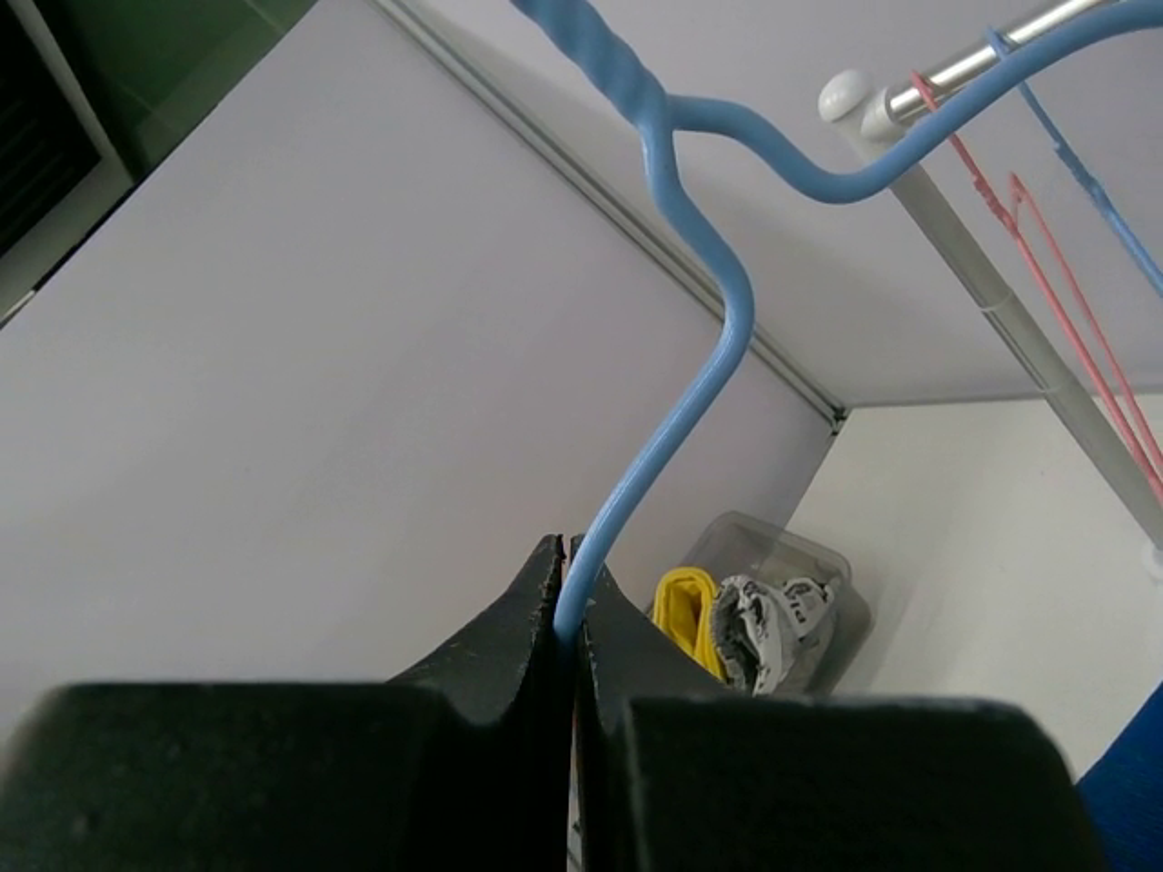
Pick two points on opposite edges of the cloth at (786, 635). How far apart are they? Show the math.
Physical size: about 12.7 cm
Opposite edges: (713, 635), (831, 635)
Apparent size = 831 - 713 = 118 px
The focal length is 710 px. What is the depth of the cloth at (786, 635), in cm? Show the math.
Distance from the camera = focal length * physical size / apparent size = 710 * 12.7 / 118 = 76.4 cm
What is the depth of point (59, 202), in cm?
282.6
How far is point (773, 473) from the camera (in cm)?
112.8
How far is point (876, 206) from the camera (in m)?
0.742
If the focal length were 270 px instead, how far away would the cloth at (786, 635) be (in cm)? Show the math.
Distance from the camera = focal length * physical size / apparent size = 270 * 12.7 / 118 = 29.1 cm
